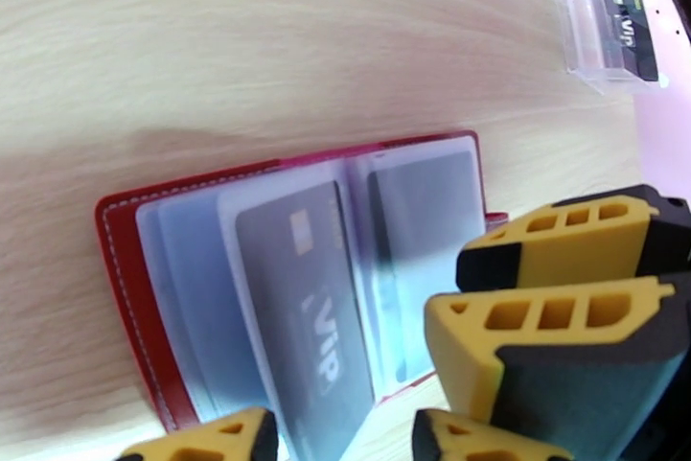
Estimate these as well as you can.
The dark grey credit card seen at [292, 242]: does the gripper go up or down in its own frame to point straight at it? Up
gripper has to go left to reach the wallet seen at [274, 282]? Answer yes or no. Yes
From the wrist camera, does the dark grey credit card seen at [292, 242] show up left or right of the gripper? Left
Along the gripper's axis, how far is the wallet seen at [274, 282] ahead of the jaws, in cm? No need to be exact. Roughly 2 centimeters
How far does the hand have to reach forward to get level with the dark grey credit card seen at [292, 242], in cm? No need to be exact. Roughly 3 centimeters
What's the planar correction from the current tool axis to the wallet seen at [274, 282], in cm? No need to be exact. 2 centimeters to the left / 3 centimeters up
